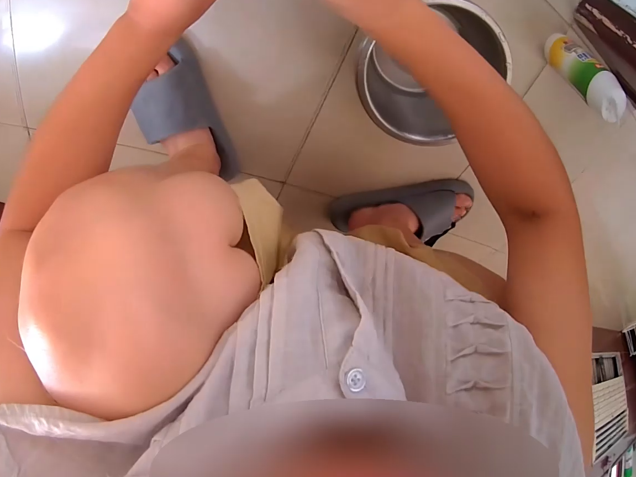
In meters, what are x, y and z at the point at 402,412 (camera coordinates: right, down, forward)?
(0.050, 0.092, 0.163)

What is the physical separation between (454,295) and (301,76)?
1.176 feet

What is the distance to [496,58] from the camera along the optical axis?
0.33 meters

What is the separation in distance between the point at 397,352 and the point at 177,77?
0.39 meters

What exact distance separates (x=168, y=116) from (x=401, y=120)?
30.1 centimetres

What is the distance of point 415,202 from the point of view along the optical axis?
1.883ft

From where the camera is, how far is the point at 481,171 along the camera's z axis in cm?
26.7

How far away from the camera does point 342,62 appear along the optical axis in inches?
16.49

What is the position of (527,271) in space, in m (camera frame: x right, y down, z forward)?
(0.175, 0.027, 0.240)

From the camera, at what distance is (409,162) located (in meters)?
0.57

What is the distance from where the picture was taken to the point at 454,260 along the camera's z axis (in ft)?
1.19

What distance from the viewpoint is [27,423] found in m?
0.10

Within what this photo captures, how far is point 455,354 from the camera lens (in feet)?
0.63

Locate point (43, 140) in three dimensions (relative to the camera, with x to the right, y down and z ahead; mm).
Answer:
(-209, -78, 191)

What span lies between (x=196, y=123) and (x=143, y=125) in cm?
7.4

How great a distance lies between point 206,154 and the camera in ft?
1.38
